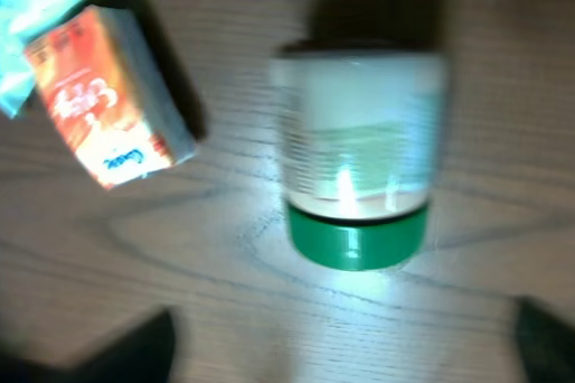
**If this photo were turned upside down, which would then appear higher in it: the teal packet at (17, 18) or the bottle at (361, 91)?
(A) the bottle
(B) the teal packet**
(A)

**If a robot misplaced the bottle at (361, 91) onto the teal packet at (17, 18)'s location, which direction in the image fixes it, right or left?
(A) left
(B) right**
(B)

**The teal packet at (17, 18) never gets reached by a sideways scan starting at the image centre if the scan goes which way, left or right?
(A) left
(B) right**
(B)

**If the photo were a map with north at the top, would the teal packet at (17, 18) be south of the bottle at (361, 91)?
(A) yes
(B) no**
(B)

